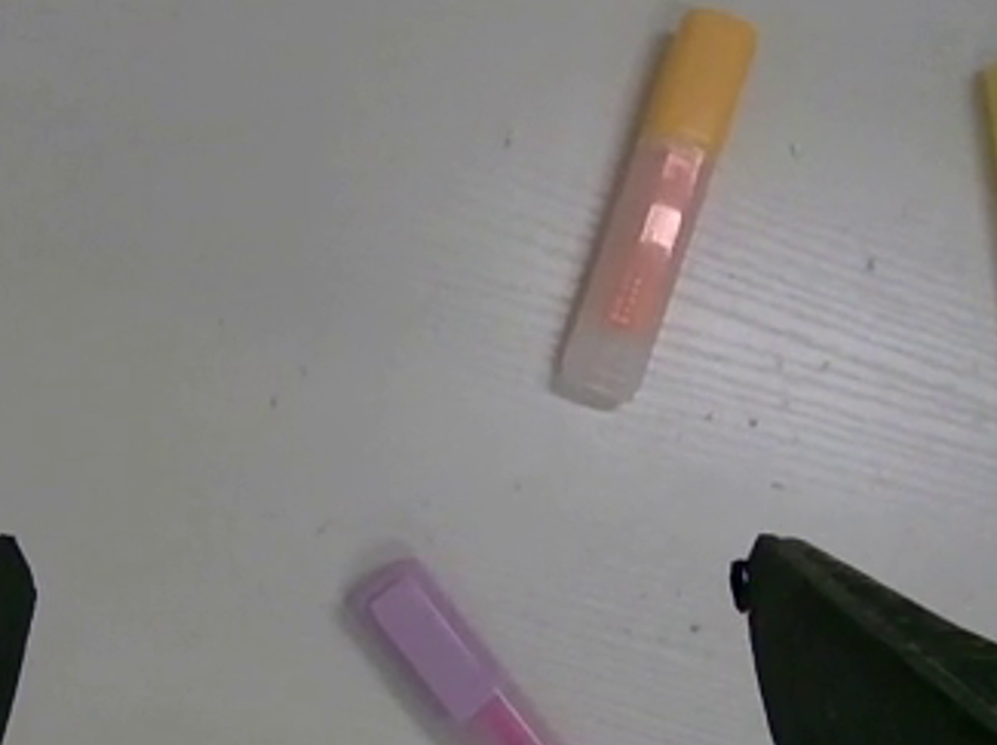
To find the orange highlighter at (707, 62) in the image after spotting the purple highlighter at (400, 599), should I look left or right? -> Right
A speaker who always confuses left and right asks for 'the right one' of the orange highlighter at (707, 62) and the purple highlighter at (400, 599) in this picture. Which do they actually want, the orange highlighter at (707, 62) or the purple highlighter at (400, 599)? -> The purple highlighter
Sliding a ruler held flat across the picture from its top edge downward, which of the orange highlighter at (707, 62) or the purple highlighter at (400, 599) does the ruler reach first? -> The orange highlighter
